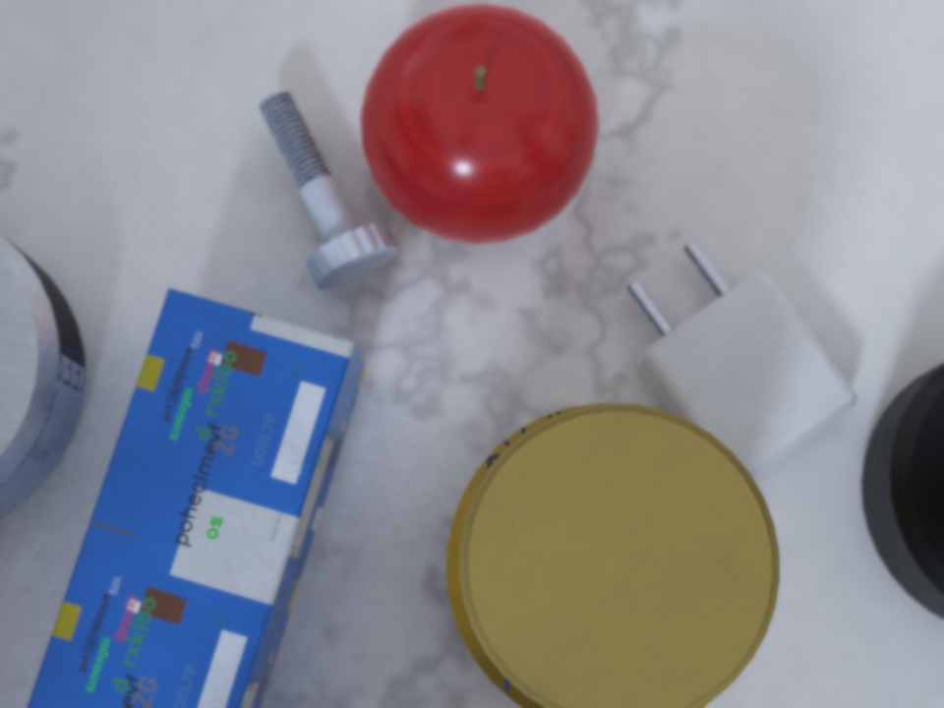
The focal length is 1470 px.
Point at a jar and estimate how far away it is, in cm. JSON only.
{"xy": [613, 561], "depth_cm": 27.6}
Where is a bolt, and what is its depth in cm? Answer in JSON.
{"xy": [324, 203], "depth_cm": 38.8}
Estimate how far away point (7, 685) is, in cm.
38.3
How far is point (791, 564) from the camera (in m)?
0.388
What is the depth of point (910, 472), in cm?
35.8
